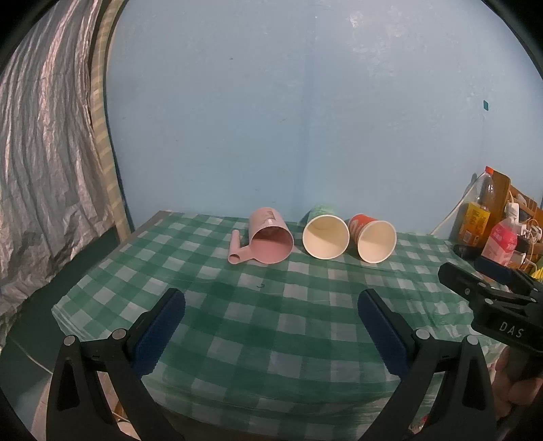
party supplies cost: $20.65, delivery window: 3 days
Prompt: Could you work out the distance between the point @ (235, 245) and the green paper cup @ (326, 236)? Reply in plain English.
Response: Straight-line distance, the point @ (235, 245) to the green paper cup @ (326, 236): 17.1 centimeters.

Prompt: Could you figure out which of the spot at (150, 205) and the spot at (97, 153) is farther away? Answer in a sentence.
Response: Given the spot at (150, 205) and the spot at (97, 153), the farther one from the lens is the spot at (150, 205).

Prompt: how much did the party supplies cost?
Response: the party supplies cost $20.65.

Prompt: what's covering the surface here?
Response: it's covered with a green checked cloth.

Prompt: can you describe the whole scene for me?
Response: a black two-fingered gripper reaches over a covered table where a few cups lie on their sides near the back. a shiny silver curtain hangs on the left in front of a plain pale blue wall. some bottles stand at the right edge, and part of a hand shows at the lower right.

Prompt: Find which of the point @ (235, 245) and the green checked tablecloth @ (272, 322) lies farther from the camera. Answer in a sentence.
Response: Of the point @ (235, 245) and the green checked tablecloth @ (272, 322), the one with the larger depth is the point @ (235, 245).

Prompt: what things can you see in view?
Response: i can see a few cups, some bottles, a silver curtain, a checked cloth, a black gripper and part of a hand.

